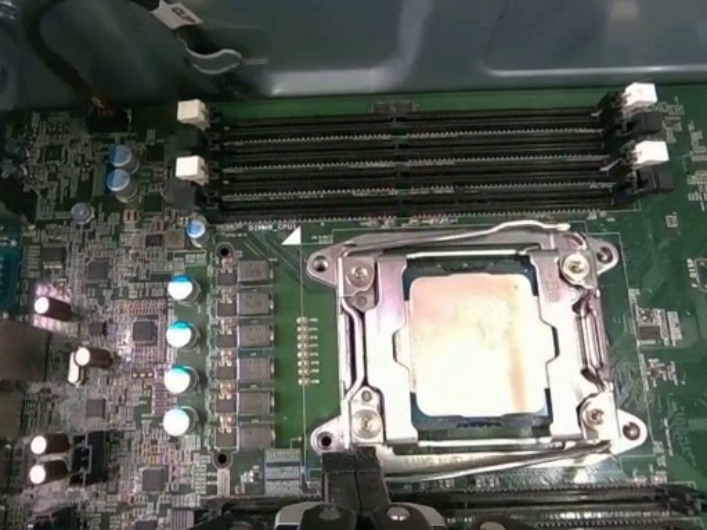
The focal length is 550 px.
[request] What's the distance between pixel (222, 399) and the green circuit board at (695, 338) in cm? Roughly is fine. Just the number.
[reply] 15
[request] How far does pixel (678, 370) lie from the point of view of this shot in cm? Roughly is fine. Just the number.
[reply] 18
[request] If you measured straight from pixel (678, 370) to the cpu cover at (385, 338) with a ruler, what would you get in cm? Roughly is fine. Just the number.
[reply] 9
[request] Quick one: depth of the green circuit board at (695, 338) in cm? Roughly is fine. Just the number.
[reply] 18
